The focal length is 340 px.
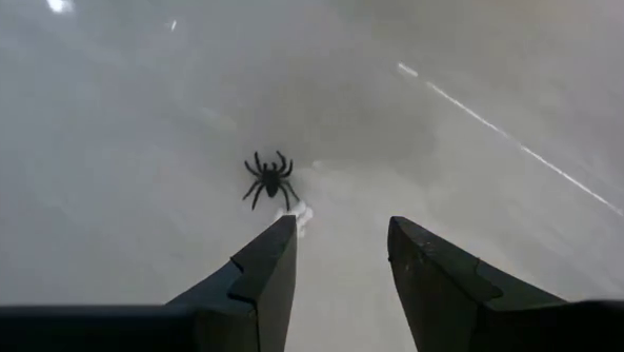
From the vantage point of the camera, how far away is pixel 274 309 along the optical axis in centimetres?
7.1

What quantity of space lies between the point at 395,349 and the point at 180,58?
206 millimetres

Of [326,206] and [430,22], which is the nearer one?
[430,22]

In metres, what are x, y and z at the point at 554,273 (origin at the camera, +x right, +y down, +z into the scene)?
(0.139, 0.056, 0.190)

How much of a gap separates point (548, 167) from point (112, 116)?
0.230m

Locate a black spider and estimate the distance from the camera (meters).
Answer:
(268, 178), 0.184 meters

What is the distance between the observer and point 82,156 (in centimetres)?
18.8

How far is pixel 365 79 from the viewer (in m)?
0.169

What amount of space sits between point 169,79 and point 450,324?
0.542ft

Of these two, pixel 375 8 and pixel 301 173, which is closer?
pixel 375 8

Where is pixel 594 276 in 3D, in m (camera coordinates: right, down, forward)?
(0.162, 0.058, 0.190)

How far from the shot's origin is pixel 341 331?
0.680ft

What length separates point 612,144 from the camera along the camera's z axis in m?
0.170

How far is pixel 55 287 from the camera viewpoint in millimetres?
211

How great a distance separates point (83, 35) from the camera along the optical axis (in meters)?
0.171

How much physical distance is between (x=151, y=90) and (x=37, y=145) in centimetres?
7.3

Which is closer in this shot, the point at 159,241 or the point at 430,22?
the point at 430,22

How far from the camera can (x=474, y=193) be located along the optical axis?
181 millimetres
